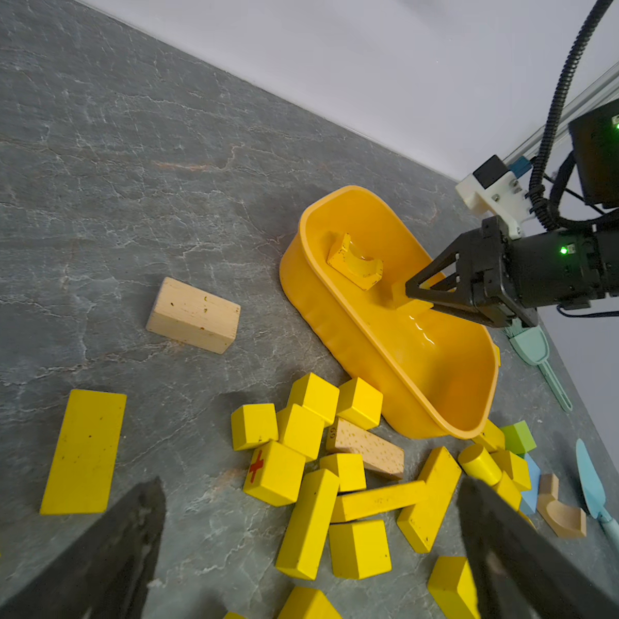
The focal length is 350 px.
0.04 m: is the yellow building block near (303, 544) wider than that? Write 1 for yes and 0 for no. 0
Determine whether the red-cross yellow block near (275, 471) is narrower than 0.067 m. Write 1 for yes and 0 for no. 1
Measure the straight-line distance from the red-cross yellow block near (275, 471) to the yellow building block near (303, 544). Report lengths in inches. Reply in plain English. The red-cross yellow block near (275, 471) and the yellow building block near (303, 544) sit about 1.7 in from each other.
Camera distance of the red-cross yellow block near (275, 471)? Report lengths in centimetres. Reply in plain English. Seen from the camera, the red-cross yellow block near (275, 471) lies at a depth of 23.1 cm.
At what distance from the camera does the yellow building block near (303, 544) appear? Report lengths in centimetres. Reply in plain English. From where the picture was taken, the yellow building block near (303, 544) is about 22.0 cm away.
